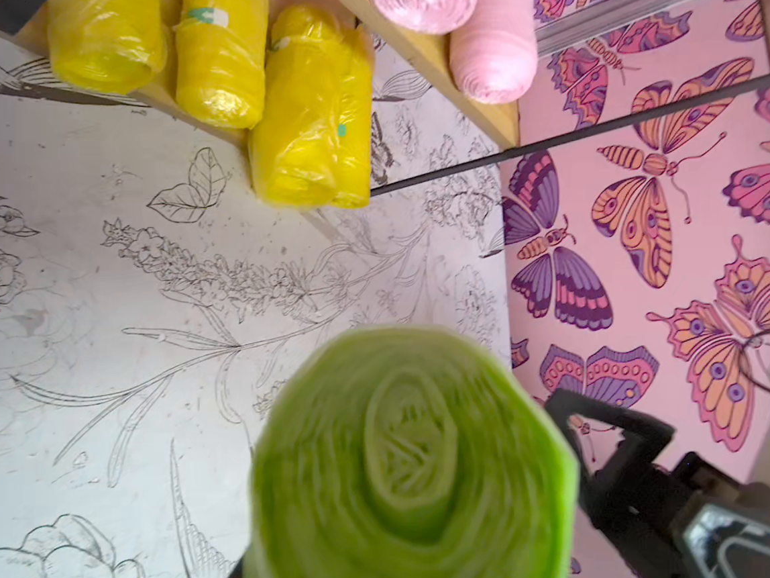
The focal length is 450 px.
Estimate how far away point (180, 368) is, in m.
0.299
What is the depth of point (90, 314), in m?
0.260
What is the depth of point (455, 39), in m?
0.264
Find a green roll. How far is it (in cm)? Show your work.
Location: (410, 547)
Edges: (252, 507), (574, 507)
Size in pixels = 574 − 252 = 322 px
Real size ≈ 4.6 cm
Distance = focal length × real size ÷ size in pixels = 450 × 4.6 ÷ 322 = 6.4 cm
